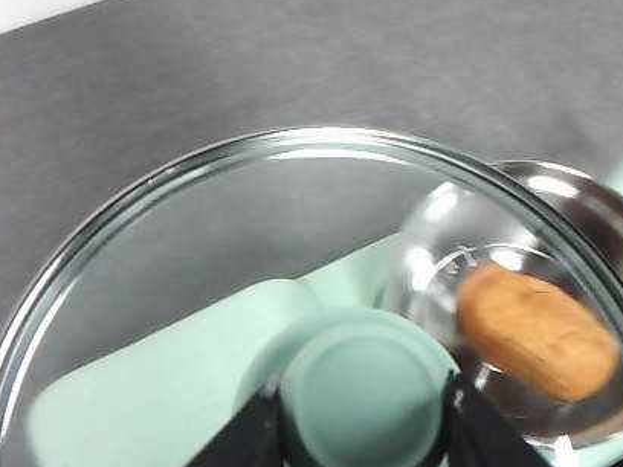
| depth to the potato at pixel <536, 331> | 0.331 meters |
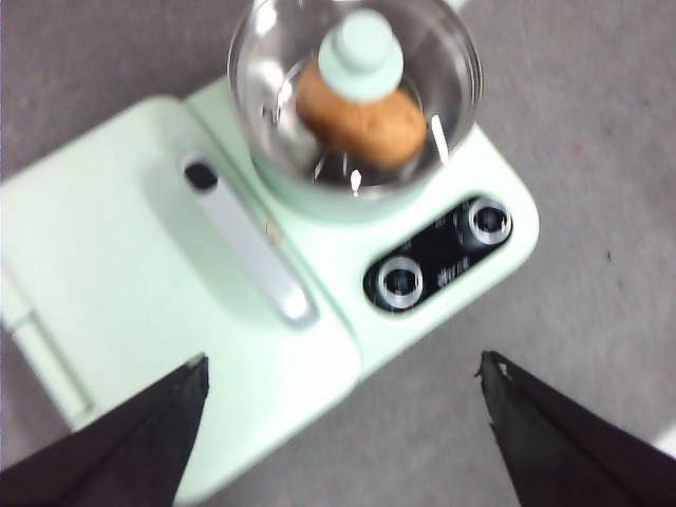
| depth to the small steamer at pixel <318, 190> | 0.290 meters |
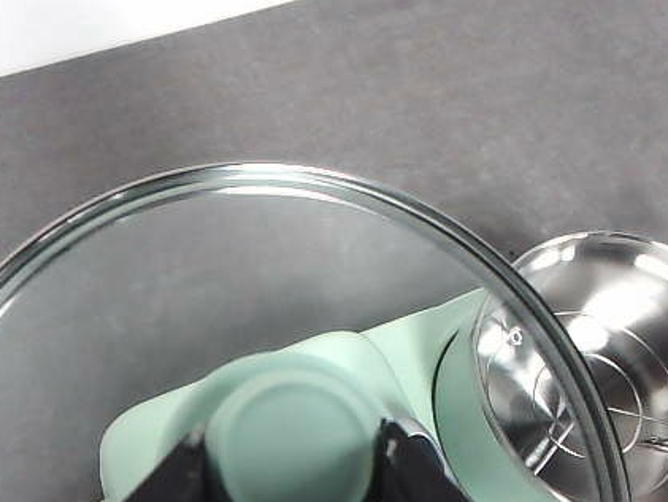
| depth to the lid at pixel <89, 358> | 0.468 meters |
